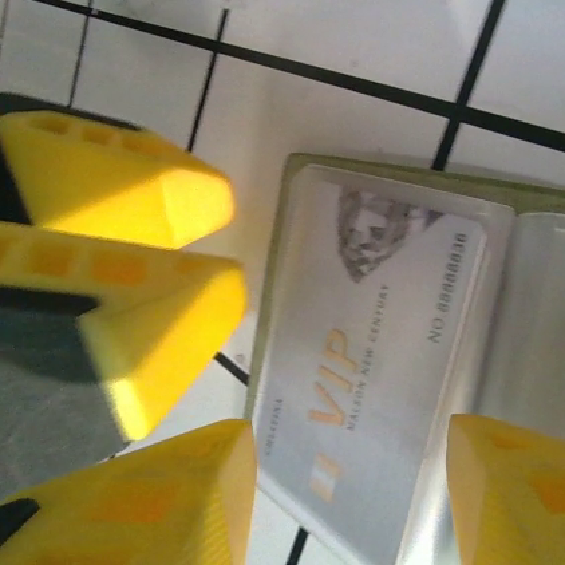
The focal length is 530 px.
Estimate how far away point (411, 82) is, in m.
0.138
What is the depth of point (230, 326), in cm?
11.9
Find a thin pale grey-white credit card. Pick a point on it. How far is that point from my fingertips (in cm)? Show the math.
Where the fingertips would meet: pixel (348, 444), depth ≈ 9.3 cm
Thin pale grey-white credit card: pixel (374, 283), depth ≈ 13.3 cm
Forward = object depth − fingertip depth = 13.3 − 9.3 = 4.0 cm
Right of the fingertips ≈ 0.7 cm
Down from the fingertips ≈ -2.6 cm
Total distance = √(forward² + right² + down²) = √(4.0² + 0.7² + (-2.6)²) = 4.8 cm
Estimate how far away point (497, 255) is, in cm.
11.4
